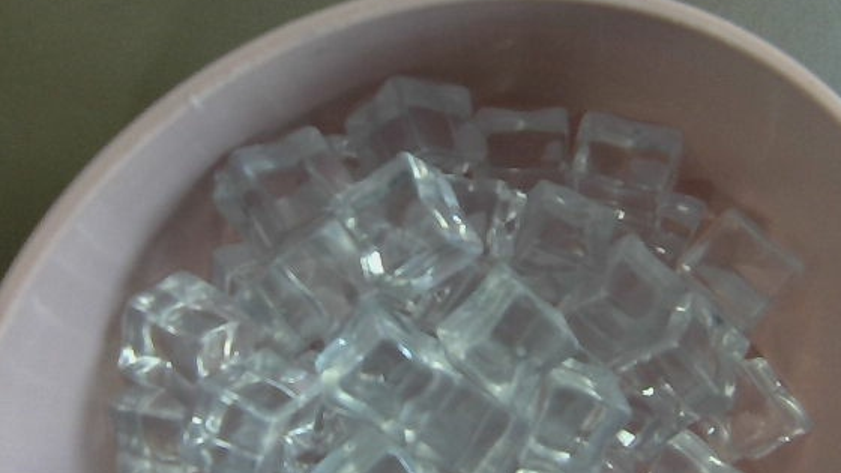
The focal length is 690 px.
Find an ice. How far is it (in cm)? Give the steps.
Position in the image: (272, 188)
Endpoints: (228, 219), (329, 144)
Apparent span = sqrt((329 - 228)^2 + (219 - 144)^2) = 126 px
Actual span ≈ 2.9 cm
Distance from the camera = focal length * actual span / apparent span = 690 * 2.9 / 126 = 15.9 cm
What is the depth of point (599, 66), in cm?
14.7
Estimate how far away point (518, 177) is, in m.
0.171
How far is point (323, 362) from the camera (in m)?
0.160
